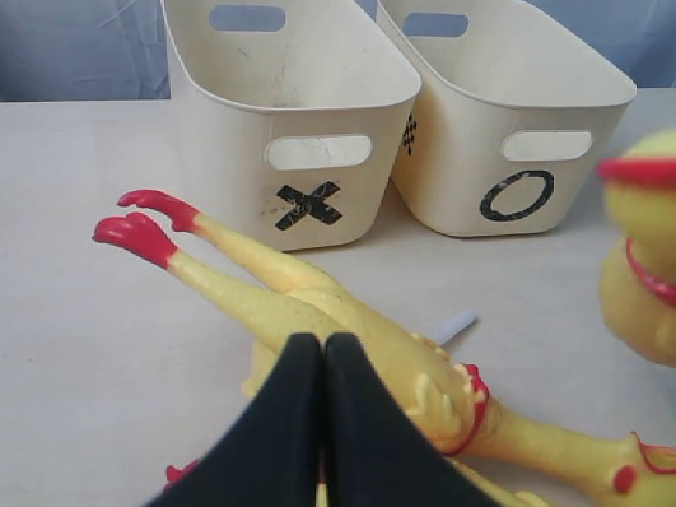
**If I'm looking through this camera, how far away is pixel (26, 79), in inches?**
32.1

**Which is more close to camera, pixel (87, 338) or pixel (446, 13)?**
pixel (87, 338)

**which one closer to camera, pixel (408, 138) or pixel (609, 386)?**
pixel (609, 386)

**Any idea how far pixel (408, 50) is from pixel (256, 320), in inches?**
12.1

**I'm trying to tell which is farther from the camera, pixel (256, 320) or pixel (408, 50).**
pixel (408, 50)

